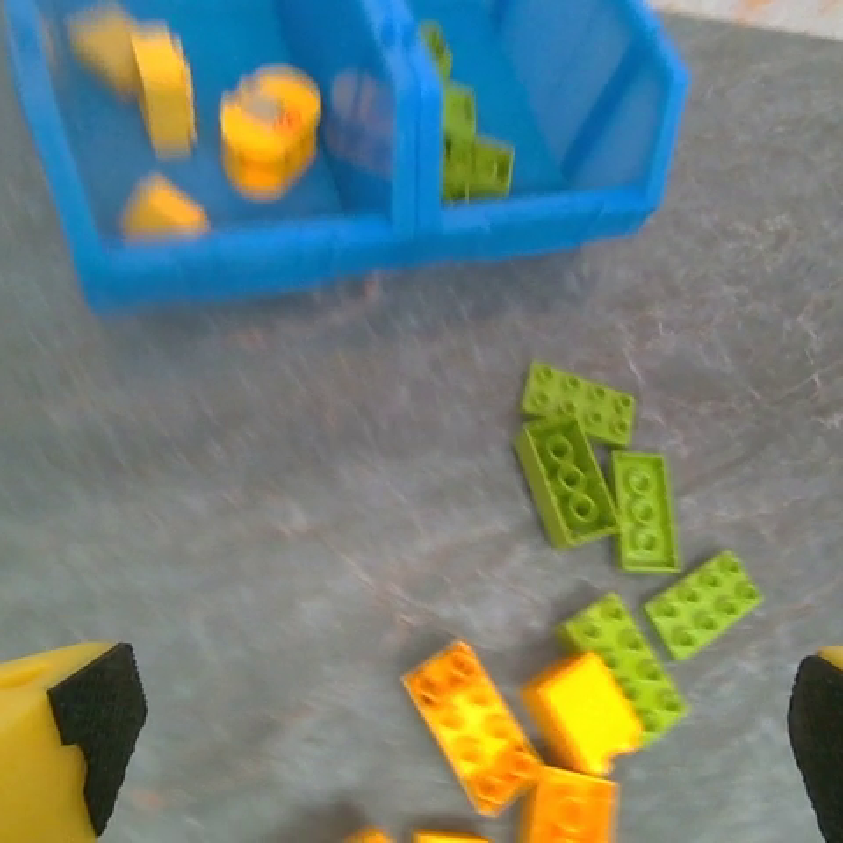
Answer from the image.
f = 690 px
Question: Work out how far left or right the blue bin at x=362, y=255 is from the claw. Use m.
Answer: It comes to 0.053 m to the left.

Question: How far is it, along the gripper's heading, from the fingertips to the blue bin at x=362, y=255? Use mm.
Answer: I'd say 277 mm.

